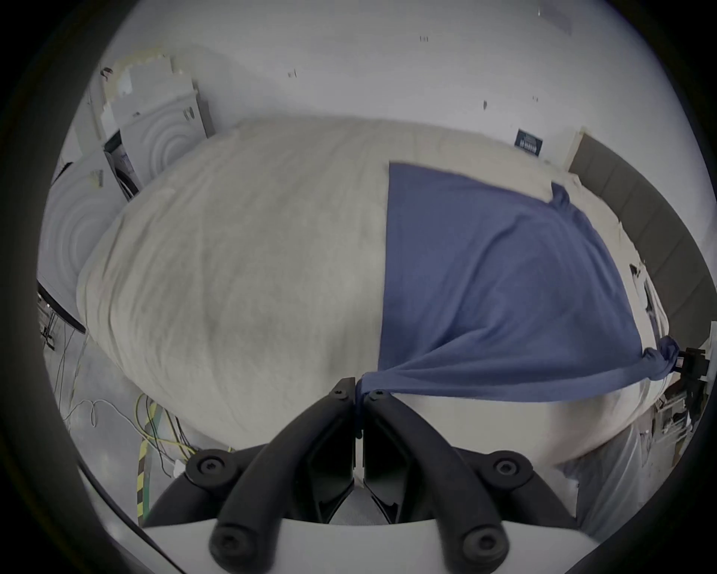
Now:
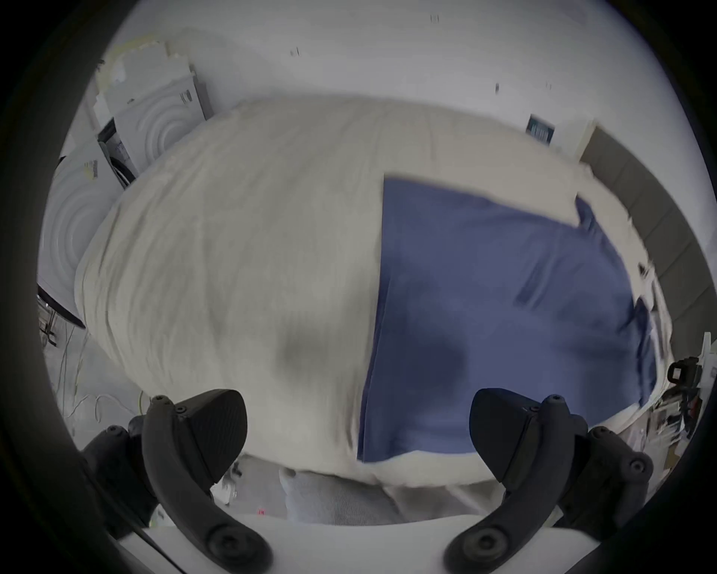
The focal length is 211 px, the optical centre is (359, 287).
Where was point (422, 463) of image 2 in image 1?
hidden
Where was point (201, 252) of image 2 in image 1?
[200, 260]
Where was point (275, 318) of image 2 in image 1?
[264, 318]
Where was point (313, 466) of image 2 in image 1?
hidden
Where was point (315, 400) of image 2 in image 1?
[297, 393]
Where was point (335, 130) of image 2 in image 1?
[327, 149]
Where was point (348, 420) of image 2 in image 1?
hidden
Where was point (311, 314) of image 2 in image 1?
[297, 314]
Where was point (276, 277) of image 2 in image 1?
[267, 282]
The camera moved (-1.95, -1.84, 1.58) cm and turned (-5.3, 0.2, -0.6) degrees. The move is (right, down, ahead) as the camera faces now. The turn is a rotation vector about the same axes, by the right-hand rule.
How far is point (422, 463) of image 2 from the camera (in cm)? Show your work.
Match in image 1: hidden, so can't triangulate
Depth ~ 14.1 cm
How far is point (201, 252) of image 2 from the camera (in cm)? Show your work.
Match in image 1: (200, 260)
Lens distortion: too large to triangulate
Depth ~ 23.8 cm
